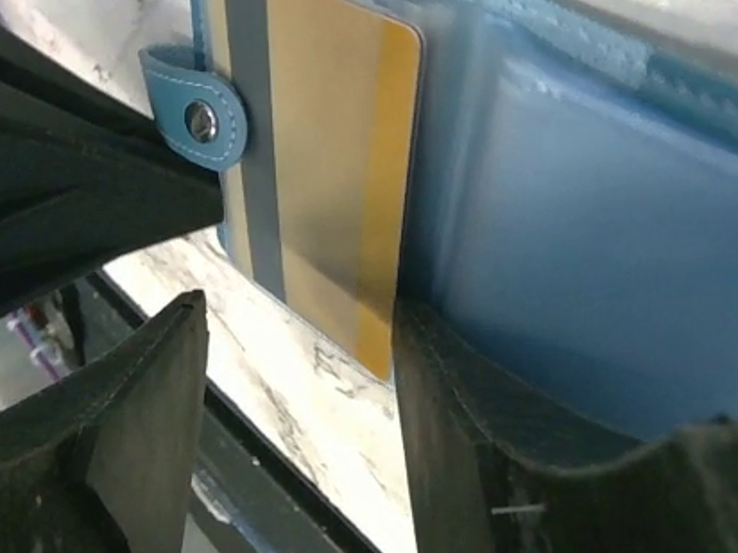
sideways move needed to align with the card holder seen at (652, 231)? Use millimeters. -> right by 51 millimeters
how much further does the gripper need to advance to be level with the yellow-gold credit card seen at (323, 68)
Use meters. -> 0.02 meters
